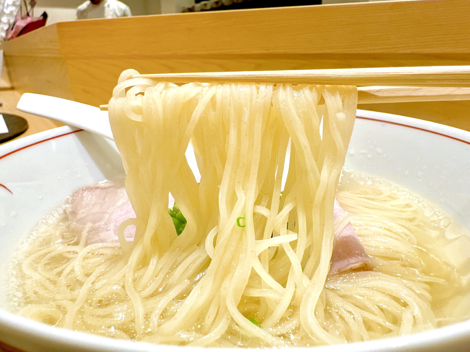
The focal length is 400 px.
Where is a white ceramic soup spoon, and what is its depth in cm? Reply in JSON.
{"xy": [67, 112], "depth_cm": 20.9}
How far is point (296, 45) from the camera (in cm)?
23.1
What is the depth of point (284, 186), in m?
0.144
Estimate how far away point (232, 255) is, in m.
0.133
